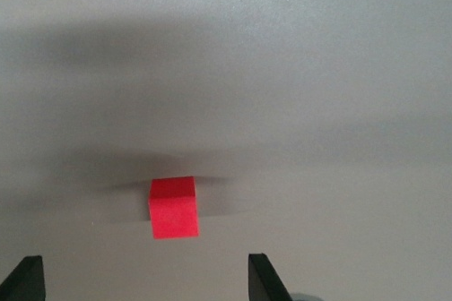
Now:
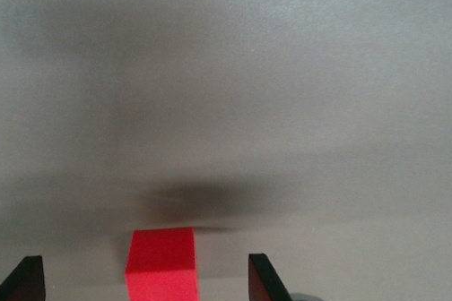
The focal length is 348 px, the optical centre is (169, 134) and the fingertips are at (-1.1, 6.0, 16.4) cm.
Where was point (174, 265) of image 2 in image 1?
[180, 195]
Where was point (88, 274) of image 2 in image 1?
[115, 213]
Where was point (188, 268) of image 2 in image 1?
[191, 196]
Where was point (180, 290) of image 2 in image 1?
[185, 212]
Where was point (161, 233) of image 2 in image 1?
[170, 180]
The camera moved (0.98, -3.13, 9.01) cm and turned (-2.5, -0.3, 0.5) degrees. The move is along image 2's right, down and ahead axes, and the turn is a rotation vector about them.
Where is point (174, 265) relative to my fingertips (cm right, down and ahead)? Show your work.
Same point in image 1: (180, 195)
Lens distortion: small
With the camera's turn undone = (180, 195) rotated by (2.5, 0.3, -0.5) degrees = (182, 179)
Parallax in y = 179 - 265 = -86 px
Pixels from centre = 179 - 134 = 45 px
Depth = (focal length × move down - pixels from centre × move ahead) / parallax = (348 × (-3.13) - 45 × 9.01) / (-86) = (-1089.24 - 405.45) / (-86) = -1494.69 / (-86) = 17.4 cm
Right of the camera = (x - centre x) × depth / focal length = (174 - 169) × 17.4 / 348 = 0.2 cm
Down from the camera = (y - centre y) × depth / focal length = (265 - 134) × 17.4 / 348 = 6.5 cm
From the fingertips = (right, down, depth) - fingertips = (0.2, 6.5, 17.4) - (-1.1, 6.0, 16.4) = (1.3, 0.5, 1.0) cm
Would closing now pinch that exact spot? maybe
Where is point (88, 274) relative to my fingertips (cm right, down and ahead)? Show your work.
Same point in image 1: (115, 213)
Lens distortion: small
With the camera's turn undone = (115, 213) rotated by (2.5, 0.3, -0.5) degrees = (118, 198)
Parallax in y = 198 - 274 = -76 px
Pixels from centre = 198 - 134 = 64 px
Depth = (focal length × move down - pixels from centre × move ahead) / parallax = (348 × (-3.13) - 64 × 9.01) / (-76) = (-1089.24 - 576.64) / (-76) = -1665.88 / (-76) = 21.9 cm
Right of the camera = (x - centre x) × depth / focal length = (88 - 169) × 21.9 / 348 = -5.1 cm
Down from the camera = (y - centre y) × depth / focal length = (274 - 134) × 21.9 / 348 = 8.8 cm
From the fingertips = (right, down, depth) - fingertips = (-5.1, 8.8, 21.9) - (-1.1, 6.0, 16.4) = (-4.0, 2.8, 5.5) cm
Would closing now pinch that exact spot? no
